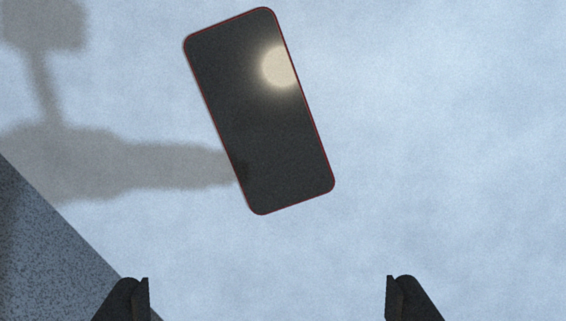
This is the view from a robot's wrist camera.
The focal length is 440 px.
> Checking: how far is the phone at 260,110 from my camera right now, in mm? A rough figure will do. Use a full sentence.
The phone at 260,110 has a depth from the camera of 342 mm.
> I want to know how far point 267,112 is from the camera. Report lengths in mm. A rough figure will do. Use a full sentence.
In this image, the depth of point 267,112 is roughly 343 mm.
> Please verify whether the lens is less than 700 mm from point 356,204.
Yes
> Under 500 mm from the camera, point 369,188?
Yes
